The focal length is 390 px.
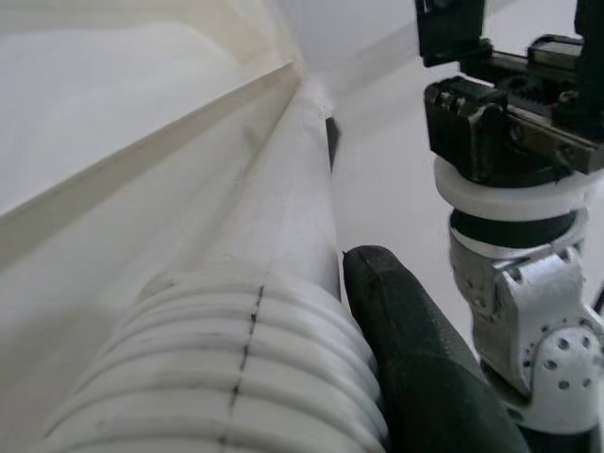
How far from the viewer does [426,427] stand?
0.197ft

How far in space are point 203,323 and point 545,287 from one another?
0.488 feet

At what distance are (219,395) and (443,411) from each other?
1.41 inches

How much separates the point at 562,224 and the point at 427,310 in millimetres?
107

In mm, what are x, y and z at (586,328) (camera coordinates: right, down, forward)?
(127, 44, 167)

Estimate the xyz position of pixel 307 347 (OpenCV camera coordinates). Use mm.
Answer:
(1, 21, 65)

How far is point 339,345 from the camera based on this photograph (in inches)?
2.75

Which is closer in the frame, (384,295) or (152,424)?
(152,424)

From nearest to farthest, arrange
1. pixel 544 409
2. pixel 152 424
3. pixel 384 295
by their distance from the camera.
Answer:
pixel 152 424 → pixel 384 295 → pixel 544 409

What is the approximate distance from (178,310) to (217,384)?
19 millimetres

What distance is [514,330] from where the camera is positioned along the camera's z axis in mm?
167

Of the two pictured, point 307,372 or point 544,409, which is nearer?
point 307,372

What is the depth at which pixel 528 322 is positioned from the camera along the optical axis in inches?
6.41

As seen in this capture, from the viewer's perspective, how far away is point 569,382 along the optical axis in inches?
6.79

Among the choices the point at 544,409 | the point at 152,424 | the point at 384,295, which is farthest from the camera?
the point at 544,409

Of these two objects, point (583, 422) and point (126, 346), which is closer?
point (126, 346)

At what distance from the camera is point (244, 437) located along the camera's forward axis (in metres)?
0.054

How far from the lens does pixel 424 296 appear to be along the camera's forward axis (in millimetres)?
77

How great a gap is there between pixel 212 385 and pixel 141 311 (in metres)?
0.025

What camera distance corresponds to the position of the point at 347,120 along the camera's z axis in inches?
22.61

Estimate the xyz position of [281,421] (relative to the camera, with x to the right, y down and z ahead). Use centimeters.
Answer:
(-0.3, 2.9, 5.6)

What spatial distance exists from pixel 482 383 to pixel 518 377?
0.138 meters

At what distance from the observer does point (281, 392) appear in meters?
0.059
